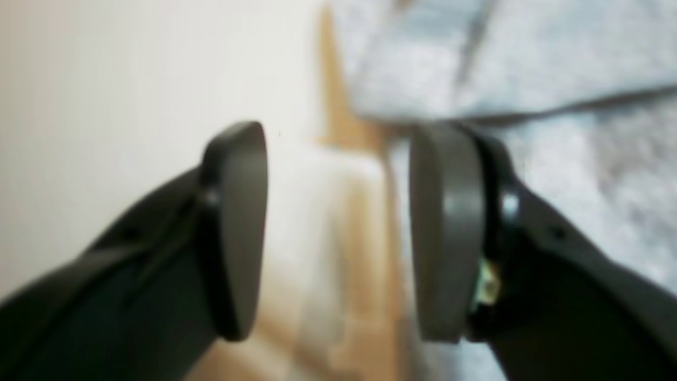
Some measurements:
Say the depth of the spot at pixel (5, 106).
31.7 cm
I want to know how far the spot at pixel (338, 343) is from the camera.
18.5 cm
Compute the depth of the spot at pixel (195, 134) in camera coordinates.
21.9 cm
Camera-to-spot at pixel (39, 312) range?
6.4 cm
